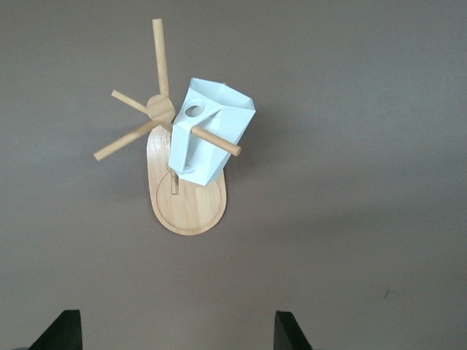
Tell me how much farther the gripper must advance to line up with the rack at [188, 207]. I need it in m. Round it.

About 0.44 m along the axis.

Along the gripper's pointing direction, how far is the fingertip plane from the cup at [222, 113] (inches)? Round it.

That'd be 7 in.

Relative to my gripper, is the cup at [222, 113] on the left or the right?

Looks like right.

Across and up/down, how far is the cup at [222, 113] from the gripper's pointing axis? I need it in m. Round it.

It's 0.03 m right and 0.14 m up in the gripper's frame.

